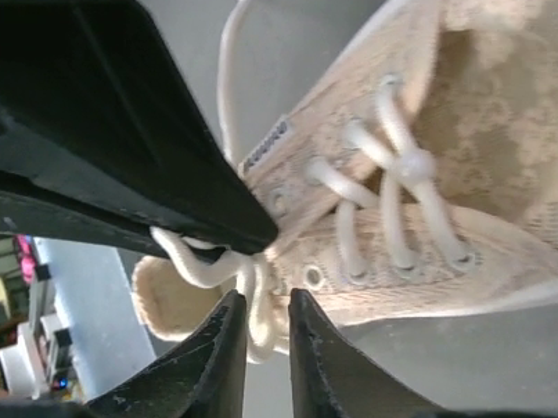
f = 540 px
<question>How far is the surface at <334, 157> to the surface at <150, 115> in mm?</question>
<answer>53</answer>
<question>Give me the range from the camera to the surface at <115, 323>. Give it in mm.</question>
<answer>621</answer>
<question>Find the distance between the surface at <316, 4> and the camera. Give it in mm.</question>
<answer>238</answer>
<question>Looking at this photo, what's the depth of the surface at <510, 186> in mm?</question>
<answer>138</answer>
